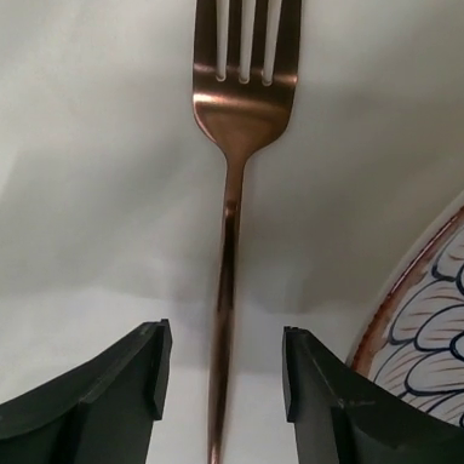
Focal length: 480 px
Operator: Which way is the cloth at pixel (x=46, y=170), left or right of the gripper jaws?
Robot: left
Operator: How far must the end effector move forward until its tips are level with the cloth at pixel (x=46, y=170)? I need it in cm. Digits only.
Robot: 2.7
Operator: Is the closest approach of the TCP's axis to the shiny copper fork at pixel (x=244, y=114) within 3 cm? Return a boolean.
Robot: False
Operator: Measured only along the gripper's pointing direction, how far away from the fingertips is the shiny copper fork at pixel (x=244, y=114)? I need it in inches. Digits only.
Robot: 1.1
